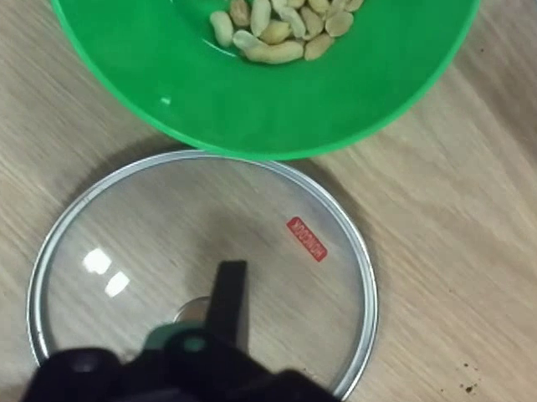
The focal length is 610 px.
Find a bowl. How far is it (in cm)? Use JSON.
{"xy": [248, 109], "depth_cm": 25.1}
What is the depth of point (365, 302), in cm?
32.4
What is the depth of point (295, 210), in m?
0.313
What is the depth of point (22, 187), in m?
0.290
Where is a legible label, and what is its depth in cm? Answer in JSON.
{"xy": [295, 225], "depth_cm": 31.5}
